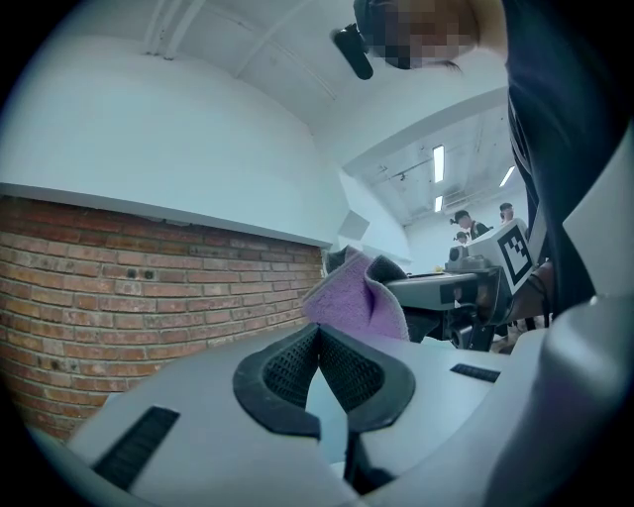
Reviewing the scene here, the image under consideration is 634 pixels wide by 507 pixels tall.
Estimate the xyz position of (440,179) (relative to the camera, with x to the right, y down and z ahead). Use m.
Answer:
(2.839, -1.585, 2.626)

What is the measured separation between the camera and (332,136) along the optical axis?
142.5 cm

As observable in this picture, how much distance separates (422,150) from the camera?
7.076ft

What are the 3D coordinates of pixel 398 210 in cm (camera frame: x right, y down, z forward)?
(254.4, -119.0, 414.3)

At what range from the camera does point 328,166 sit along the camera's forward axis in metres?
1.299

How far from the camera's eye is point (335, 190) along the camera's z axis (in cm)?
120.1

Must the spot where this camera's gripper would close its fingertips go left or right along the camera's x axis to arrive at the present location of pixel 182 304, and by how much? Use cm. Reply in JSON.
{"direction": "left", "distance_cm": 54.2}

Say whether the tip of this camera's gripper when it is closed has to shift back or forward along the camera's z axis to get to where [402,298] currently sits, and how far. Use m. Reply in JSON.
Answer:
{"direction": "forward", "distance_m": 0.022}

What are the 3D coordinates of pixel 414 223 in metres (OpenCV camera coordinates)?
(3.536, -0.928, 4.719)

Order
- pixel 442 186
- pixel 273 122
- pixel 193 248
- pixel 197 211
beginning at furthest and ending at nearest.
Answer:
pixel 442 186 > pixel 273 122 > pixel 193 248 > pixel 197 211

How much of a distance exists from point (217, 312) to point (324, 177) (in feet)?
4.282

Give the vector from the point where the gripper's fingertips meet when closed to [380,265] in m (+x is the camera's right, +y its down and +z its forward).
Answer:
(0.065, -0.035, 0.049)

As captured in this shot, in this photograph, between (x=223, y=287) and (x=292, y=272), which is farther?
(x=292, y=272)

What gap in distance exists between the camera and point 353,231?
50.02 inches

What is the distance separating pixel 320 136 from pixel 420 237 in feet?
15.766

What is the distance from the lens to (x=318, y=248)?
123.4 centimetres

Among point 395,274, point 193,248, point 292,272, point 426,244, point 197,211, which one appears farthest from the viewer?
point 426,244

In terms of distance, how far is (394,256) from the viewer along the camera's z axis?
2758 millimetres

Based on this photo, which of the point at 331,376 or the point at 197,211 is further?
the point at 197,211

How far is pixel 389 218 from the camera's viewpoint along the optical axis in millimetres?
3371

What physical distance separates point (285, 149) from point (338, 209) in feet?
2.215

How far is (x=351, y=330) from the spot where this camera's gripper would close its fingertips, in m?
0.054

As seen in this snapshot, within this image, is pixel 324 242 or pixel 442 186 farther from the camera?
pixel 442 186

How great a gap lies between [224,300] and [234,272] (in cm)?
14.2

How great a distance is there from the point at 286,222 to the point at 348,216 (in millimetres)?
503

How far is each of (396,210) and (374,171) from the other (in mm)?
1995

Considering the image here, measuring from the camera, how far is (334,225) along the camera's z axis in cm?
117.3
